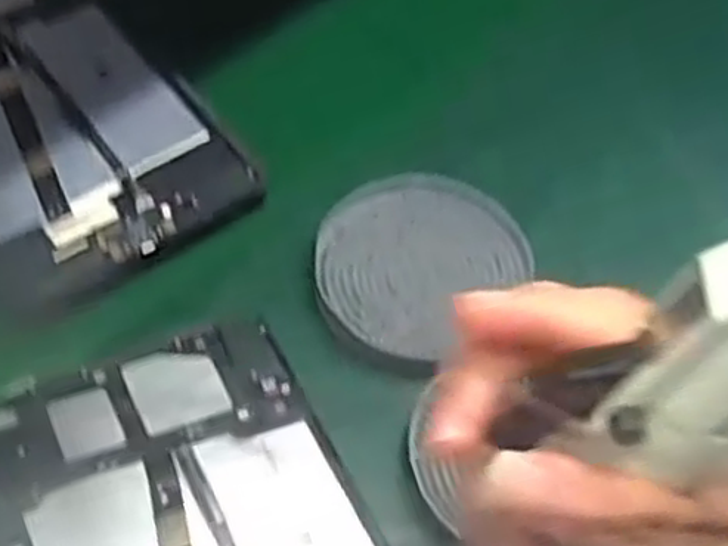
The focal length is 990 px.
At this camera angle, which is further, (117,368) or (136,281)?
(136,281)

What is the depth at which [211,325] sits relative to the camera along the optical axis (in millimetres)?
484

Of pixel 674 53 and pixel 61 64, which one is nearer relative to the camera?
pixel 61 64

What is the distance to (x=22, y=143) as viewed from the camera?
0.547 metres

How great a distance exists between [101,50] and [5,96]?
6.6 cm

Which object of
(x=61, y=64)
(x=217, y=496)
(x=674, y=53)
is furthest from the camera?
(x=674, y=53)

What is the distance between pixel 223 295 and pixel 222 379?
0.185ft

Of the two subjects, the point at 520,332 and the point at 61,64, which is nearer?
the point at 520,332

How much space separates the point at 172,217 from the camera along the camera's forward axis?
1.739ft

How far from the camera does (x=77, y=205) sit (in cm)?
52.7

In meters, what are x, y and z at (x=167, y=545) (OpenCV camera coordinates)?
(-0.083, 0.114, 0.401)

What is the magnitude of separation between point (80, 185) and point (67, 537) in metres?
0.209

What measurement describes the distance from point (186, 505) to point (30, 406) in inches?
3.46

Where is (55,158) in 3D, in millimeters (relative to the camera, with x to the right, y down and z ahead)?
(-167, -60, 543)

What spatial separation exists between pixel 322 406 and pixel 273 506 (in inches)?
2.27

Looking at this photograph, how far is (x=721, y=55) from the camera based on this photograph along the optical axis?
0.685 meters

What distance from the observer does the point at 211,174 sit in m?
0.546

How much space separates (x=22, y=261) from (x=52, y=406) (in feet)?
0.323

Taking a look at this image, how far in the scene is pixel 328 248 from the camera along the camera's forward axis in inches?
20.90

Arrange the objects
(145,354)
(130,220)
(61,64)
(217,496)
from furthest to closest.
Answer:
(61,64), (130,220), (145,354), (217,496)

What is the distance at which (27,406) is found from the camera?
17.29 inches

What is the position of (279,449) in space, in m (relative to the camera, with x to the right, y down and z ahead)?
(-0.038, 0.080, 0.439)

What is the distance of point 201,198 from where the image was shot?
1.764ft
